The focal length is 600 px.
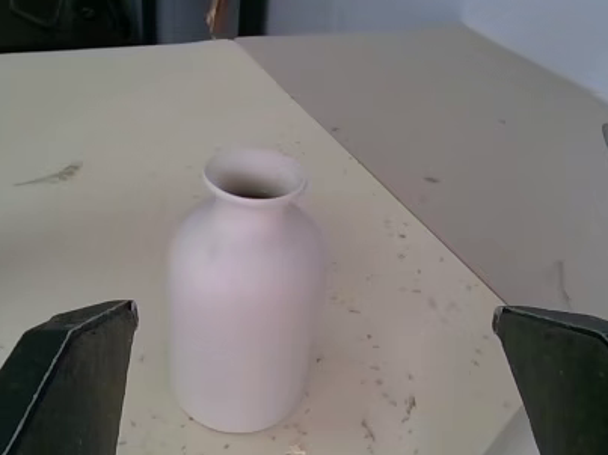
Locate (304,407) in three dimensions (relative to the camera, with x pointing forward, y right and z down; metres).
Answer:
(0.336, 0.000, 0.103)

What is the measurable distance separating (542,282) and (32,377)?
457 mm

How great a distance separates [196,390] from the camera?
29.9 cm

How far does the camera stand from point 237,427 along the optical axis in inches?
12.07

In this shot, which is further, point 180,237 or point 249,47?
point 249,47

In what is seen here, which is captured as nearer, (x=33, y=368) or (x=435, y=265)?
(x=33, y=368)

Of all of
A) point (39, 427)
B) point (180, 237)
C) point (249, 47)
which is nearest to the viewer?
point (39, 427)

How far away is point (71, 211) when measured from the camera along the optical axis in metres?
0.458

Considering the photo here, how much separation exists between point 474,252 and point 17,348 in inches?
17.84

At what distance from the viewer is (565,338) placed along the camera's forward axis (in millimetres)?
86

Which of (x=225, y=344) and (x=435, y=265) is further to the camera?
(x=435, y=265)

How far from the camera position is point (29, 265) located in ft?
1.312

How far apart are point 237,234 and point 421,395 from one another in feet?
0.566

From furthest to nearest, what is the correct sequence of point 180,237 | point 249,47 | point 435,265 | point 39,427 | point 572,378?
1. point 249,47
2. point 435,265
3. point 180,237
4. point 572,378
5. point 39,427

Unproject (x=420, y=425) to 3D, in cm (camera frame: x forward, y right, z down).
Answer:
(33.8, 6.6, 11.3)

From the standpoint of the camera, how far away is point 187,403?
0.309 metres

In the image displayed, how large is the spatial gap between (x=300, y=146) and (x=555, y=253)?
0.254 meters

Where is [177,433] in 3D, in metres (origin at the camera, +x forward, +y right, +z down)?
(0.308, -0.067, 0.109)

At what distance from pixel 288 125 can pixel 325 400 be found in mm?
362

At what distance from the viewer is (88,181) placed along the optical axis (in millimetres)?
496

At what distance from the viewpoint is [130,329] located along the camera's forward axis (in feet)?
0.337

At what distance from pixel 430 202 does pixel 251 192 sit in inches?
11.66

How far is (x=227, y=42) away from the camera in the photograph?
0.819 metres
